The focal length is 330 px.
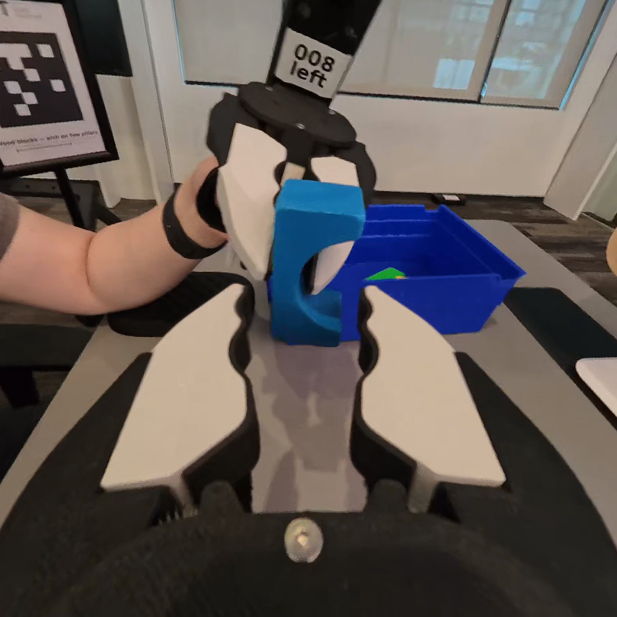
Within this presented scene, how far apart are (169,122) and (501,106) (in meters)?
2.59

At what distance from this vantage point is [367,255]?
1.870ft

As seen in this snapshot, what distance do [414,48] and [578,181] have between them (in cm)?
175.0

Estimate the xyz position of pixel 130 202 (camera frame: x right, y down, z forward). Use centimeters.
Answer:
(-141.9, -85.8, 267.1)

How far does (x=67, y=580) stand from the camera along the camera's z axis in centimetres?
4.9

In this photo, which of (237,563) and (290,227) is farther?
(290,227)

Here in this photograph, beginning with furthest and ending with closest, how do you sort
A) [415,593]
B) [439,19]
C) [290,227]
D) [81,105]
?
[439,19] > [81,105] > [290,227] > [415,593]

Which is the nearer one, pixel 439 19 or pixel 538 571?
pixel 538 571

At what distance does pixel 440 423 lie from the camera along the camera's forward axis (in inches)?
2.88

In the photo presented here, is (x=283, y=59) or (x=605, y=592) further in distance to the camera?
(x=283, y=59)

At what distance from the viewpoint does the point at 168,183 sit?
2.66 m

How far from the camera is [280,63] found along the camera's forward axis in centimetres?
19.8

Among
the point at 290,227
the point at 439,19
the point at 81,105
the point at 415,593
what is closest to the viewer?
the point at 415,593

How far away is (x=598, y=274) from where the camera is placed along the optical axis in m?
2.12

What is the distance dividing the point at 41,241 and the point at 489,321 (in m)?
0.56

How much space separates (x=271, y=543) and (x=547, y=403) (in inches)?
16.68

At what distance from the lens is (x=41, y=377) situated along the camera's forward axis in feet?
4.25

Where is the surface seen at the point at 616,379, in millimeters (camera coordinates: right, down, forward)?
(366, 84, 398)

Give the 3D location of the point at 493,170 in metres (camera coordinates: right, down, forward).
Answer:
(1.637, -1.223, 2.944)

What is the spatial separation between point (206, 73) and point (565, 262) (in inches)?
110.81

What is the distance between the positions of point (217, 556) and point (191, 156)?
3037 mm

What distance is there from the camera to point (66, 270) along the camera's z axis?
376mm

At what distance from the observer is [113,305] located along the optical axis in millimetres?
409
